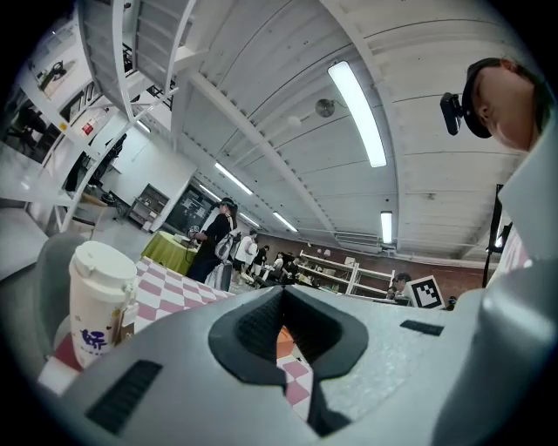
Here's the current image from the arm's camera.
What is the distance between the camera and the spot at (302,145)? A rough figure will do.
roughly 206 cm
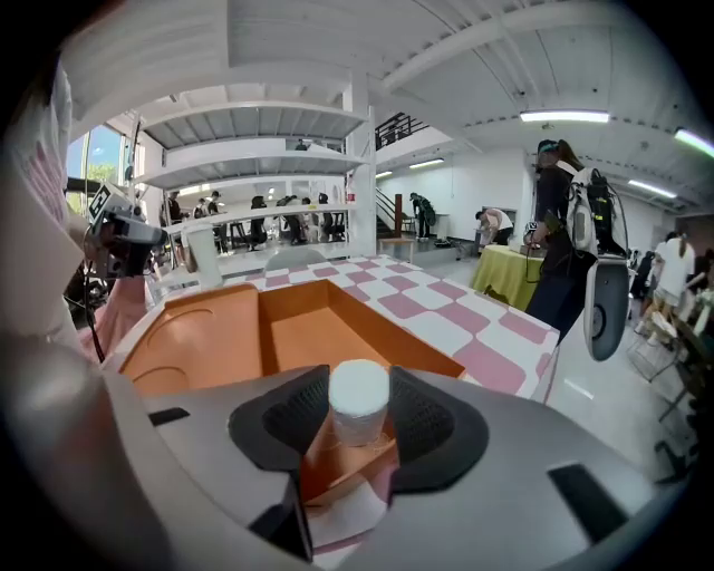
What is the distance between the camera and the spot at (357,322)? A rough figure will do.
roughly 24 cm
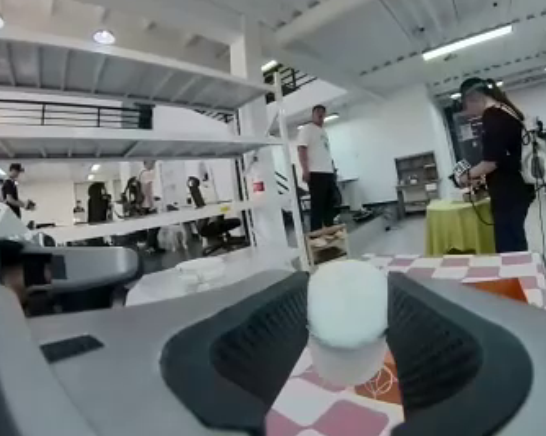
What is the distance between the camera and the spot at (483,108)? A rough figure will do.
roughly 102 cm
